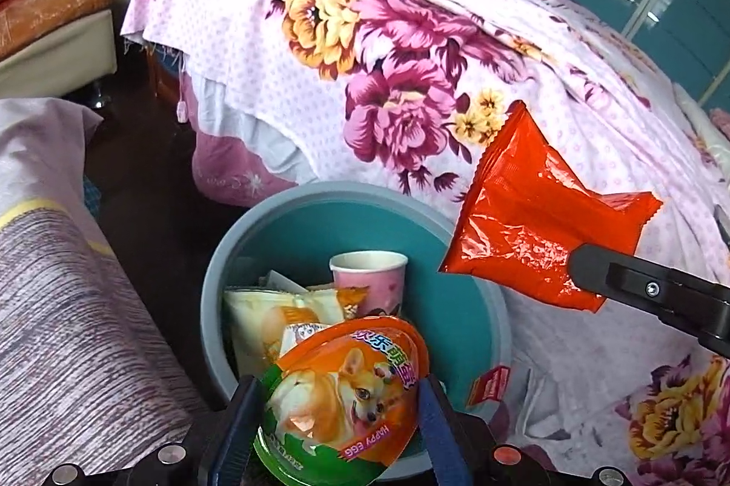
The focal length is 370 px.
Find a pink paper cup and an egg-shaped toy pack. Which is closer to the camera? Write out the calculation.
Pink paper cup: pixel (369, 275), depth: about 30.6 cm
Egg-shaped toy pack: pixel (341, 402), depth: about 10.2 cm
Depths: 10.2 < 30.6
Answer: egg-shaped toy pack
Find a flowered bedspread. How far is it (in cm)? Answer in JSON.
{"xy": [408, 51], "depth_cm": 26.8}
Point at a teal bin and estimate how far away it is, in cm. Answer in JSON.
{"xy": [251, 238], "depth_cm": 27.5}
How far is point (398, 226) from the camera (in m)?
0.34
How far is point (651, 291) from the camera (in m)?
0.10
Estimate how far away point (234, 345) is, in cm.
26.5
